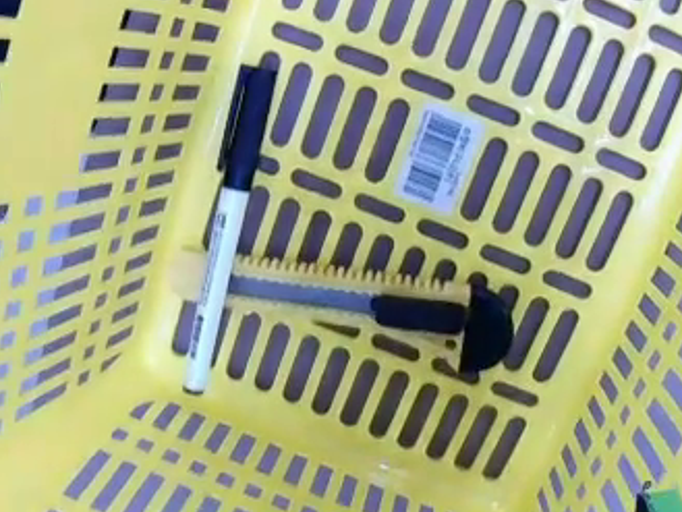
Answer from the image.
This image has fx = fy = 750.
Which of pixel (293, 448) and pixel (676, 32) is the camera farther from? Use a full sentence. Measured from the camera, the farther of pixel (293, 448) and pixel (676, 32) is pixel (293, 448).
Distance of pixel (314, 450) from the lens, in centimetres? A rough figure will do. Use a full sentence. In this image, the depth of pixel (314, 450) is roughly 33 cm.
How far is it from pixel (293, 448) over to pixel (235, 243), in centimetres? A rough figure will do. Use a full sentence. The straight-line distance between pixel (293, 448) and pixel (235, 243) is 10 cm.
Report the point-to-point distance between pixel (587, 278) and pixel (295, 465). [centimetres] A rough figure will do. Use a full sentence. From pixel (587, 278) to pixel (295, 465) it is 15 cm.
